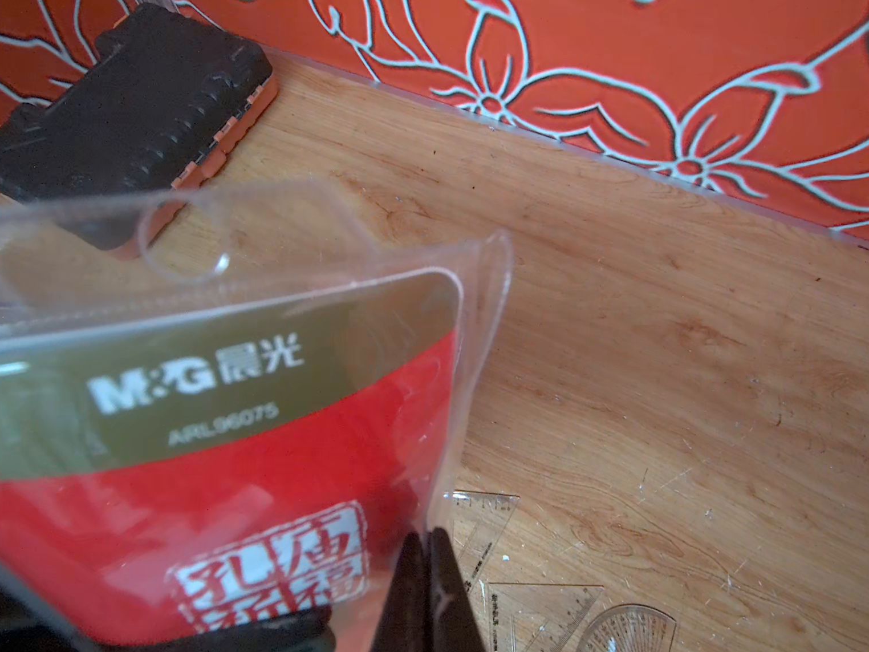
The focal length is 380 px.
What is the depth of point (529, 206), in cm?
41.0
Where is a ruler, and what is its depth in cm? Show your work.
Position in the image: (624, 647)
Edge pixels: (579, 644), (671, 644)
Size in pixels = 671 - 579 = 92 px
True size: about 6.5 cm
Distance from the camera = focal length * true size / size in pixels = 380 * 6.5 / 92 = 26.8 cm
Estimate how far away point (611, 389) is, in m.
0.337
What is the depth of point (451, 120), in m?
0.457
